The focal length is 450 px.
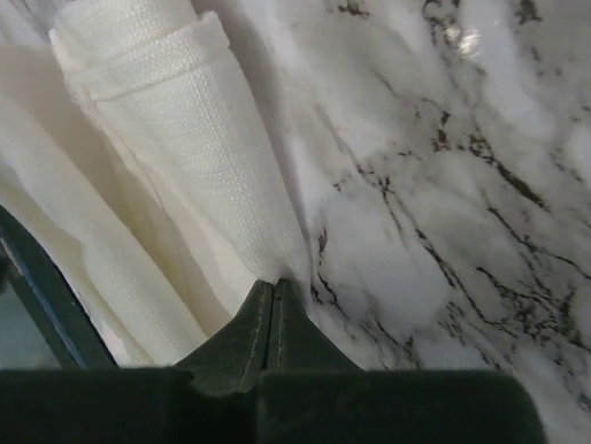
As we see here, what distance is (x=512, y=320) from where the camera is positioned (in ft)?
0.347

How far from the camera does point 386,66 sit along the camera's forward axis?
100mm

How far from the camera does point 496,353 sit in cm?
11.2

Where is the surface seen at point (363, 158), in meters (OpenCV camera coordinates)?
(0.017, -0.016, 0.114)

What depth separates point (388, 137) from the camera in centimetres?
10.7

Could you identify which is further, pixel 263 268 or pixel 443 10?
pixel 263 268

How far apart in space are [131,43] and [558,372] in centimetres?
13.6

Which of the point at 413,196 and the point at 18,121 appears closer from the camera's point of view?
the point at 413,196

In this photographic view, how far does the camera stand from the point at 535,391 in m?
0.110

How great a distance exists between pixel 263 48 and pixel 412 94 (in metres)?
0.044

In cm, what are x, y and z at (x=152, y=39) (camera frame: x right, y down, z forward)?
(-3.8, -4.8, 11.9)

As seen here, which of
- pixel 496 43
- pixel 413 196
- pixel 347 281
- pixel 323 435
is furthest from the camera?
pixel 347 281

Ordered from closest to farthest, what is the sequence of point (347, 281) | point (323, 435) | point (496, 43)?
point (323, 435), point (496, 43), point (347, 281)

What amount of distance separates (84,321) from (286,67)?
279 millimetres

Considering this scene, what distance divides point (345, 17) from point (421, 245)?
5.7 cm

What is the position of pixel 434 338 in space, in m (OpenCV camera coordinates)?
(0.038, 0.032, 0.123)

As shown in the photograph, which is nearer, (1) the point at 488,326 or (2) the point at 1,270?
(1) the point at 488,326

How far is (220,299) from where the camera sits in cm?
16.6

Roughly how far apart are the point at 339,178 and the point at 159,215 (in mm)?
71

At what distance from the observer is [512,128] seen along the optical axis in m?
0.089

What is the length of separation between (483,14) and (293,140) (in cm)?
5.8

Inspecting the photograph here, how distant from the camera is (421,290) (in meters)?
0.119

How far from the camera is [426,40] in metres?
0.093
